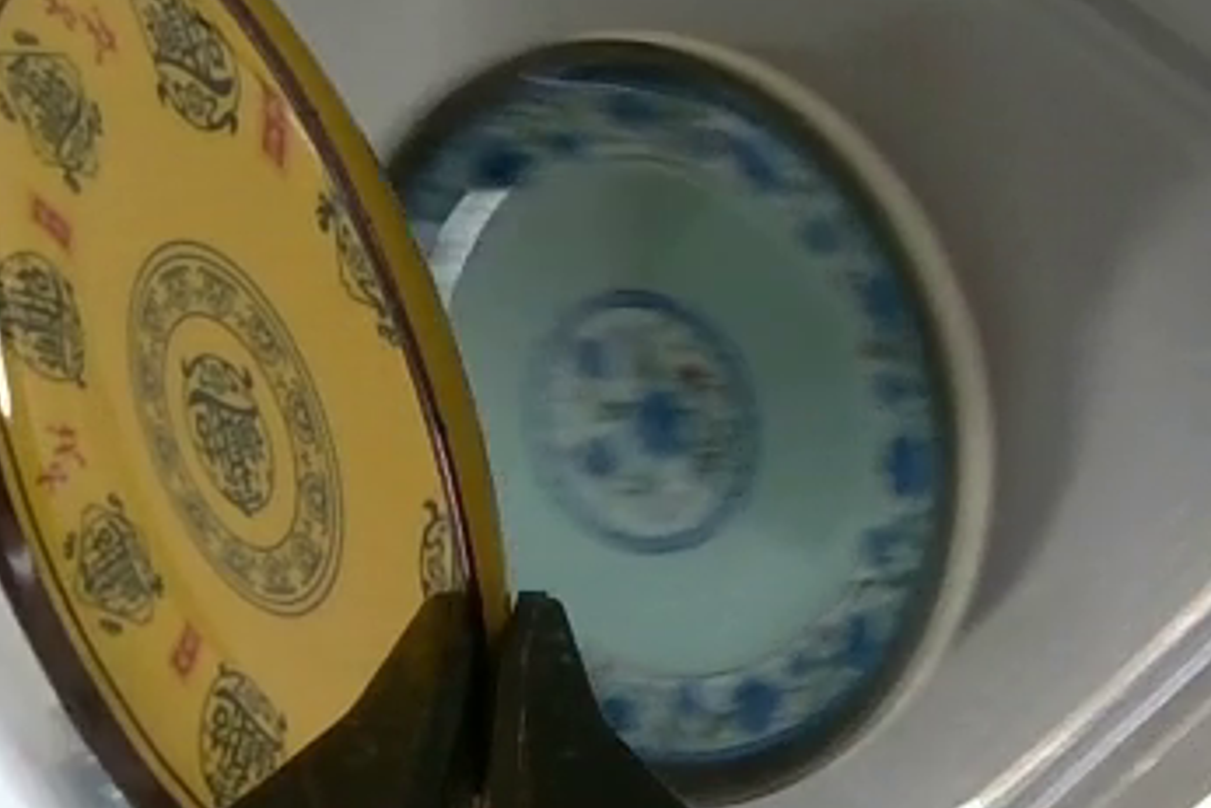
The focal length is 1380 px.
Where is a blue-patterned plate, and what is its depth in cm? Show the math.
Position in the image: (715, 337)
Opposite edges: (617, 40), (833, 750)
Size in pixels = √((833 − 617)² + (750 − 40)²) = 742 px
Actual size ≈ 13.3 cm
Depth = focal length × actual size ÷ size in pixels = 1380 × 13.3 ÷ 742 = 24.7 cm
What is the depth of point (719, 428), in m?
0.27
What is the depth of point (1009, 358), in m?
0.24
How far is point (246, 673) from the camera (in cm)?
20.2
